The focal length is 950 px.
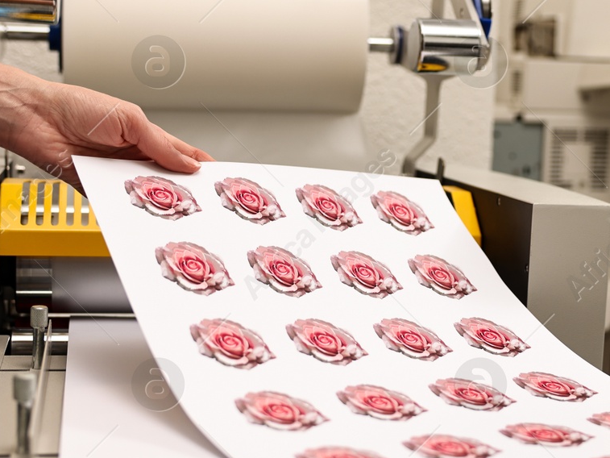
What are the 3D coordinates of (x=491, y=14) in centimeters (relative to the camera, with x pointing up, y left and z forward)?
(25, -22, 109)

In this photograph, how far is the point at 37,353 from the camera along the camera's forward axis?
74cm

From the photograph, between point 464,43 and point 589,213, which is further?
point 464,43

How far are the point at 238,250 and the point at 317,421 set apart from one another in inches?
8.1

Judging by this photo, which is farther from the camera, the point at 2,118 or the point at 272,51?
the point at 272,51

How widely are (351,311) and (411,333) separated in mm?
51

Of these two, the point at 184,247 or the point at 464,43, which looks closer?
the point at 184,247

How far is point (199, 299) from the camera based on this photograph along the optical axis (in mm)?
717

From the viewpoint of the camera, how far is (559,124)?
182cm

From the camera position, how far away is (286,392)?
25.4 inches

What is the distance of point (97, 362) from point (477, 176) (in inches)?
20.0

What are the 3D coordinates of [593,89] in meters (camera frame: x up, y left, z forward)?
(0.26, -0.55, 1.79)

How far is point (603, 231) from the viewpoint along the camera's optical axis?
0.83 m

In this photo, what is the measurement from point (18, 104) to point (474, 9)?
50cm

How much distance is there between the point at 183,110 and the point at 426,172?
31cm

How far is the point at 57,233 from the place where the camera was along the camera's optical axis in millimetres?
836

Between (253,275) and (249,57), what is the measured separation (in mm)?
352

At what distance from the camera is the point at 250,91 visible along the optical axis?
1056 mm

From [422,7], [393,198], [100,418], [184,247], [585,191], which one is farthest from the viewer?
[585,191]

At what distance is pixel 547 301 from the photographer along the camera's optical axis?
0.83 m

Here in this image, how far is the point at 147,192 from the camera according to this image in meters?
0.79

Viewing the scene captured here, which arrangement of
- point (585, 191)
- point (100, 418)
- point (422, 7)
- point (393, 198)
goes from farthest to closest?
point (585, 191), point (422, 7), point (393, 198), point (100, 418)

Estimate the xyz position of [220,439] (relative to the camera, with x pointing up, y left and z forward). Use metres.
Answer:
(-0.13, 0.05, 0.57)
